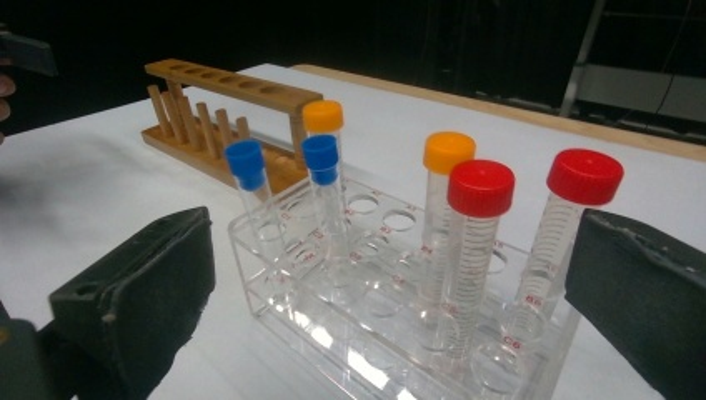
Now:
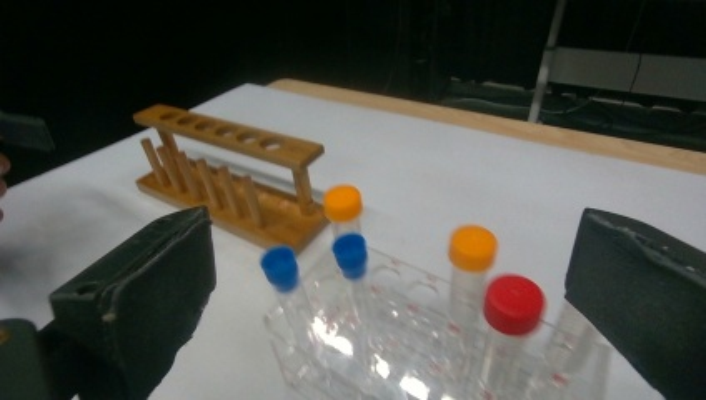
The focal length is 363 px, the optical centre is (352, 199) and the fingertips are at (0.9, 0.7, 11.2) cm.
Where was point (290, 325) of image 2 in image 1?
[256, 235]
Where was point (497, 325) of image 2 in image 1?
[459, 206]
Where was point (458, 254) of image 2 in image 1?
[433, 154]
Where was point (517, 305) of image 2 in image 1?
[481, 182]
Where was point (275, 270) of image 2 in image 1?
[239, 156]
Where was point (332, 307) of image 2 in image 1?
[303, 237]
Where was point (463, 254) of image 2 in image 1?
[439, 152]
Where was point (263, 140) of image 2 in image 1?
[264, 88]
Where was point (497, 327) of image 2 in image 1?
[459, 209]
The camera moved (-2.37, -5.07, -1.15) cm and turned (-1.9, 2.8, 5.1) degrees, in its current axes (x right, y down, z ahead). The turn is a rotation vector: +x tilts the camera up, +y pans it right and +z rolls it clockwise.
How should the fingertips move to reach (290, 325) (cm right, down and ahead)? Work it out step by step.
In image 1: (256, 235)
Lens distortion: small
With the camera's turn undone = (256, 235) rotated by (1.9, -2.8, -5.1) degrees = (240, 233)
Shift in y = 233 - 325 = -92 px
Pixels from centre = 233 - 199 = 34 px
Depth = (focal length * move down - pixels from centre * move ahead) / shift = (363 * (-5.07) - 34 * (-1.15)) / (-92) = (-1840.41 - (-39.1)) / (-92) = -1801.31 / (-92) = 19.6 cm
Right of the camera = (x - centre x) * depth / focal length = (290 - 352) * 19.6 / 363 = -3.3 cm
Down from the camera = (y - centre y) * depth / focal length = (325 - 199) * 19.6 / 363 = 6.8 cm
Offset = (right, down, depth) - fingertips = (-3.3, 6.8, 19.6) - (0.9, 0.7, 11.2) = (-4.2, 6.1, 8.4) cm
If I closed now, would that point be between the fingertips? no
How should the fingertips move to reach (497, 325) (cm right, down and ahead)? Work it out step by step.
In image 1: (459, 206)
Lens distortion: small
With the camera's turn undone = (459, 206) rotated by (1.9, -2.8, -5.1) degrees = (440, 185)
Shift in y = 185 - 325 = -140 px
Pixels from centre = 185 - 199 = -14 px
Depth = (focal length * move down - pixels from centre * move ahead) / shift = (363 * (-5.07) - (-14) * (-1.15)) / (-140) = (-1840.41 - 16.1) / (-140) = -1856.51 / (-140) = 13.3 cm
Right of the camera = (x - centre x) * depth / focal length = (497 - 352) * 13.3 / 363 = 5.3 cm
Down from the camera = (y - centre y) * depth / focal length = (325 - 199) * 13.3 / 363 = 4.6 cm
Offset = (right, down, depth) - fingertips = (5.3, 4.6, 13.3) - (0.9, 0.7, 11.2) = (4.4, 3.9, 2.1) cm
If I closed now, would that point be between the fingertips? no
